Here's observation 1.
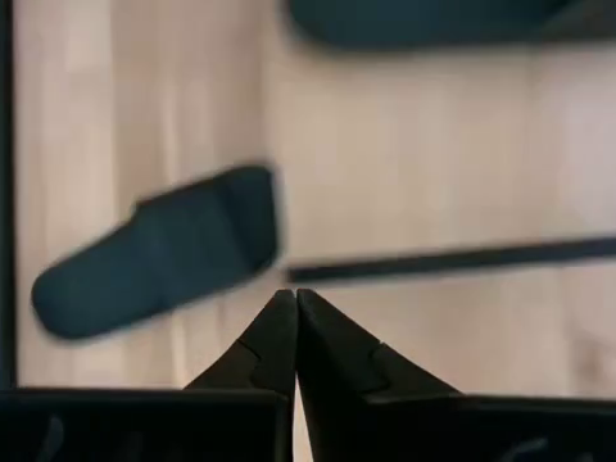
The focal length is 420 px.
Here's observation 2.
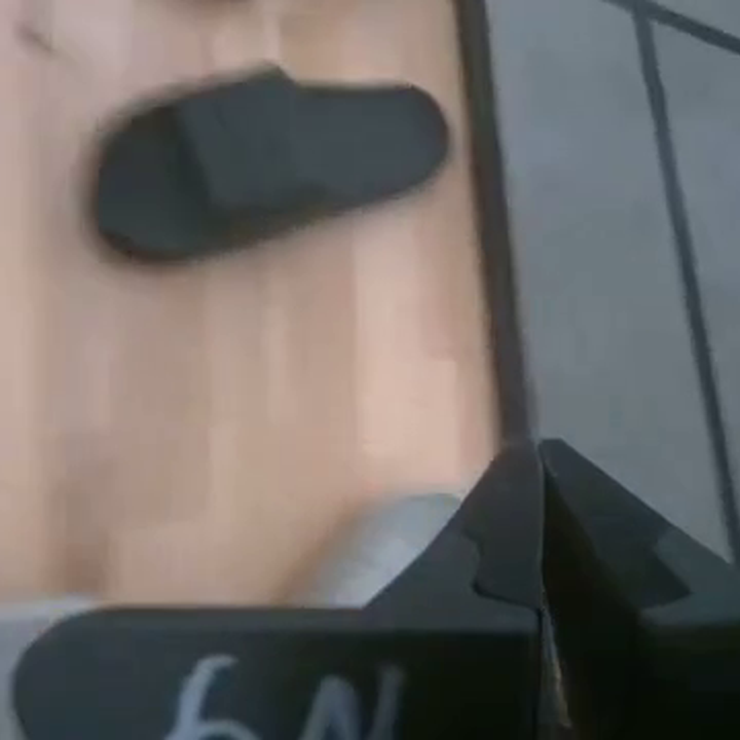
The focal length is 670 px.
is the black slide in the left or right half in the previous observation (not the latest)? left
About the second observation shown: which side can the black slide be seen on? left
